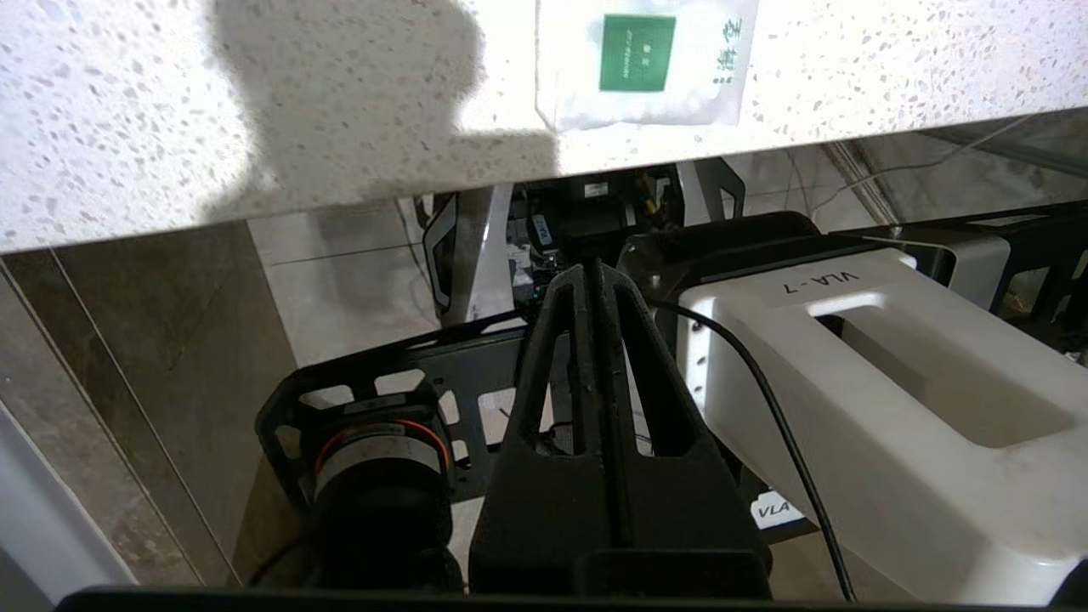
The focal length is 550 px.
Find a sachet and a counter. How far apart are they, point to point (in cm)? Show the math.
Sachet: at (646, 65), depth ≈ 22.9 cm
Counter: at (127, 128), depth ≈ 21.0 cm
Difference in the image plane ≈ 20.5 cm
Depth difference = 22.9 − 21.0 = 1.9 cm
Total distance = √(difference in the image plane² + depth difference²) = √(20.5² + 1.9²) = 20.6 cm
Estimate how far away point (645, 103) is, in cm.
23.7
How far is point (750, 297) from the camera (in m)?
0.410
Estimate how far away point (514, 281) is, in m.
1.025
